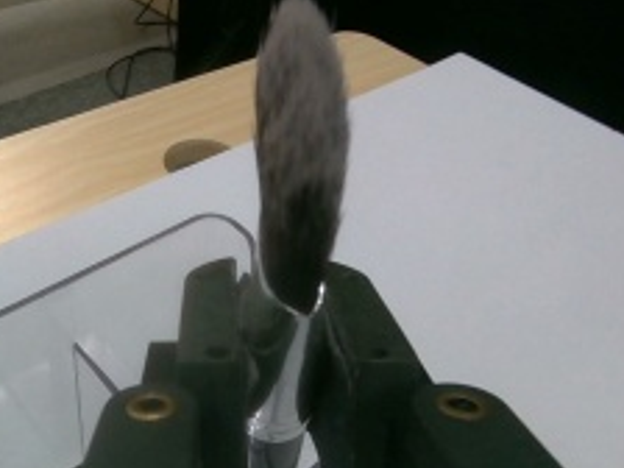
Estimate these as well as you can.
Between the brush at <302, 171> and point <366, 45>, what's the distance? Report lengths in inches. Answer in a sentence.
Point <366, 45> lies at a distance from the brush at <302, 171> of about 19.4in.

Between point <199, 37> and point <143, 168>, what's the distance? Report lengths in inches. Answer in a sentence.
Point <143, 168> lies at a distance from point <199, 37> of about 43.2in.

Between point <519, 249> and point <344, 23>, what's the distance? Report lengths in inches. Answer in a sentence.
Point <344, 23> lies at a distance from point <519, 249> of about 40.0in.

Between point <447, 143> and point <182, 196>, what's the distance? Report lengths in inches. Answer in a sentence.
Point <182, 196> lies at a distance from point <447, 143> of about 7.1in.

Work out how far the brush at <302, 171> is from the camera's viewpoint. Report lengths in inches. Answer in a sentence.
The brush at <302, 171> sits 2.6in from the camera.

